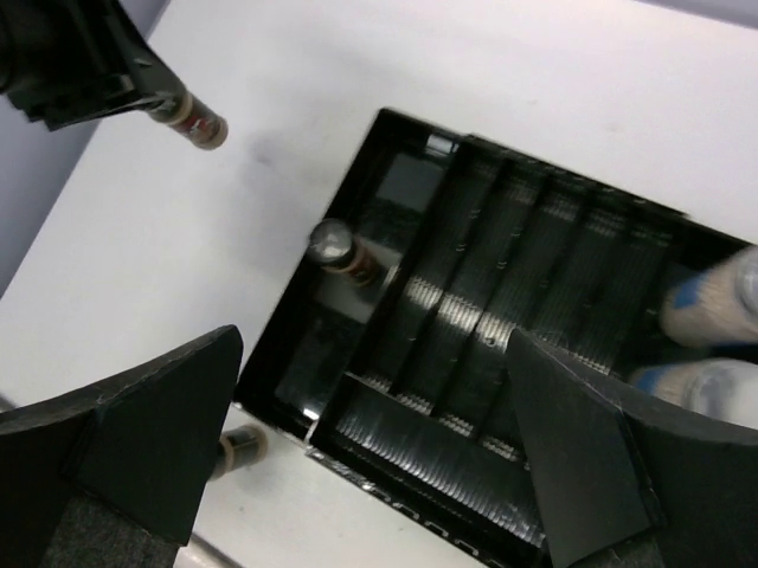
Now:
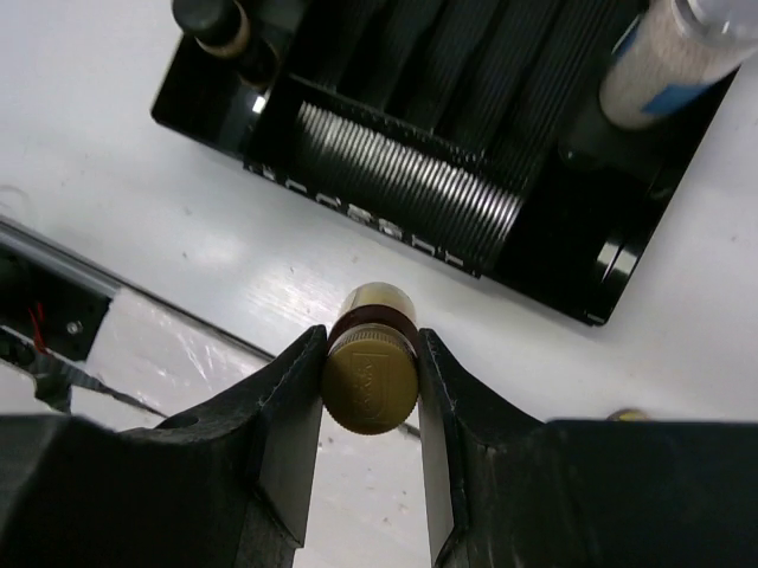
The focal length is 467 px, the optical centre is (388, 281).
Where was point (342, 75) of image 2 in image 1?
[394, 368]
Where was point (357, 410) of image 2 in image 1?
moved
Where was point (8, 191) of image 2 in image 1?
hidden
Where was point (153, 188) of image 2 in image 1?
hidden
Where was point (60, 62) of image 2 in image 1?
[151, 324]
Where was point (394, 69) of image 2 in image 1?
[439, 362]
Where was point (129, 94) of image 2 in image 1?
hidden
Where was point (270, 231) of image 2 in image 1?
[321, 495]
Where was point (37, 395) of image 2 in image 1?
out of view
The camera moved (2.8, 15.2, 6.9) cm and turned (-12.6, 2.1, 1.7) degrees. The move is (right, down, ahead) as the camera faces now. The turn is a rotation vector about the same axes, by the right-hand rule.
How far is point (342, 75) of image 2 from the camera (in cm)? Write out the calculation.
In image 1: (394, 368)
Lens distortion: small
Corrected for the turn = (394, 368) rotated by (12.6, -2.1, -1.7) degrees = (378, 264)
Shift in y = 264 − 75 = 189 px
Pixels from centre = 264 − 281 = -17 px
Depth = (focal length × move down − pixels from centre × move ahead) / shift = (467 × 15.2 − (-17) × 6.9) / 189 = (7098.4 − (-117.3)) / 189 = 7215.7 / 189 = 38.2 cm
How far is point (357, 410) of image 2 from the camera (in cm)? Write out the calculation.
In image 1: it moved, so can't triangulate
Depth ≈ 13.6 cm
